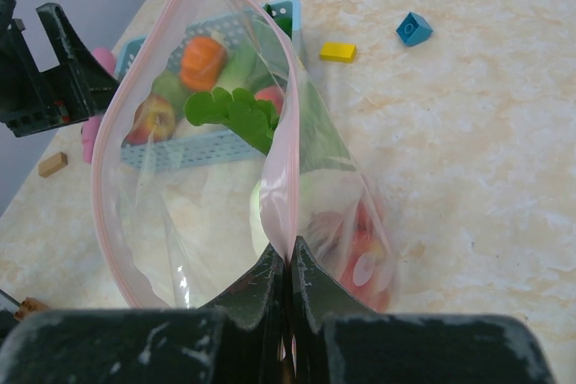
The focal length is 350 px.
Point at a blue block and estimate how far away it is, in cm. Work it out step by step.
Position in the image: (414, 30)
Opposite edges: (402, 21), (425, 39)
Apparent size = √((425 - 402)² + (39 - 21)²) = 29 px
Physical size ≈ 4.2 cm
Distance = focal length × physical size / apparent size = 350 × 4.2 / 29 = 50.7 cm
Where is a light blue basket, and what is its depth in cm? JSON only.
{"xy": [219, 147], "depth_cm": 46.9}
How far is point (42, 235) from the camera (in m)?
0.563
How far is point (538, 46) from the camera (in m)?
0.435
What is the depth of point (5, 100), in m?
0.301
